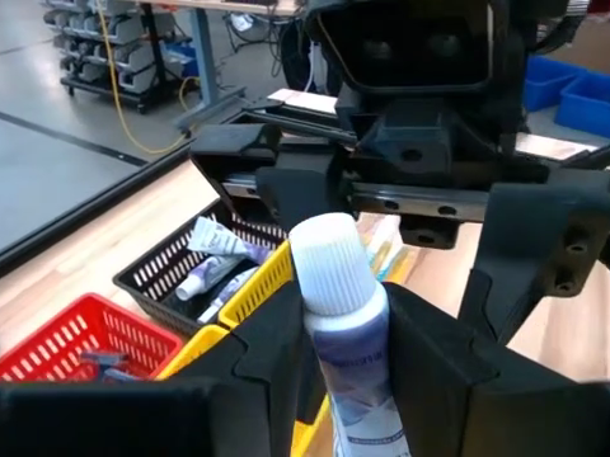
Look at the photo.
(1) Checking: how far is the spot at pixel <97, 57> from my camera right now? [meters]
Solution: 2.959 meters.
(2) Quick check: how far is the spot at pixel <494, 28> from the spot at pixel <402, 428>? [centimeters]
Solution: 10.4 centimeters.
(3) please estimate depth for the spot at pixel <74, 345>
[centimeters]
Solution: 34.3 centimeters.
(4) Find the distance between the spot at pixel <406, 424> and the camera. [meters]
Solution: 0.086 meters.
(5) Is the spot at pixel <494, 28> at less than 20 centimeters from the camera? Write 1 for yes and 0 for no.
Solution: 1
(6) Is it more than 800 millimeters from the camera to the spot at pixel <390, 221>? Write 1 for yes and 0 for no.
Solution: 0
